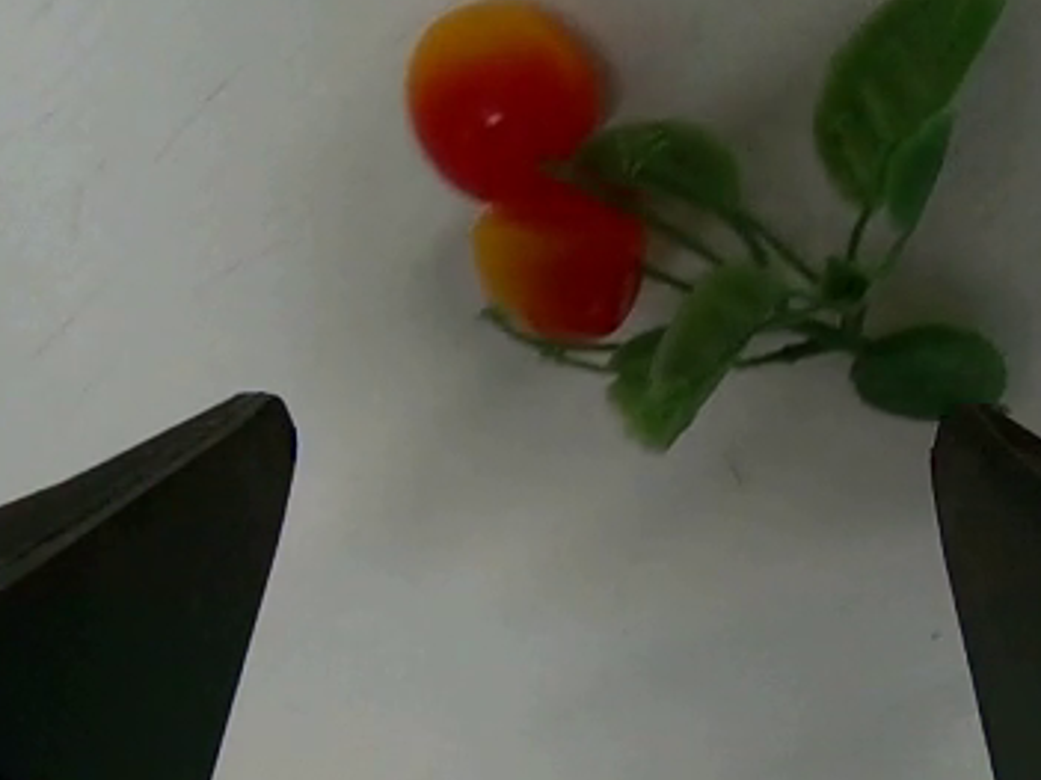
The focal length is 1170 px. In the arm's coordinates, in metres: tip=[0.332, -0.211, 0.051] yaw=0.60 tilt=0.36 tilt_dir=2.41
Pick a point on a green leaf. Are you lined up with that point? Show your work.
Green leaf: pixel (897, 75)
Going straight down, the gripper lands at: (627, 329)
Gap right in the picture ≈ 0.034 m
Gap up in the picture ≈ 0.040 m
Picture right, in the arm's axes = (cos(yaw), sin(yaw)) = (cos(0.60), sin(0.60)) = (0.825, 0.565)
Picture up, in the arm's axes = (-sin(yaw), cos(yaw)) = (-0.565, 0.825)
Move = gap right × picture right + gap up × picture up = 0.034 × (0.825, 0.565) + 0.040 × (-0.565, 0.825) = (0.005, 0.052) m
Target = tip + move = (0.332, -0.211) + (0.005, 0.052) = (0.337, -0.159) m
Length of the move = √(0.005² + 0.052²) = 0.052 m
Lined up (within 0.02 m)? 0.052 ≥ 0.02, so no
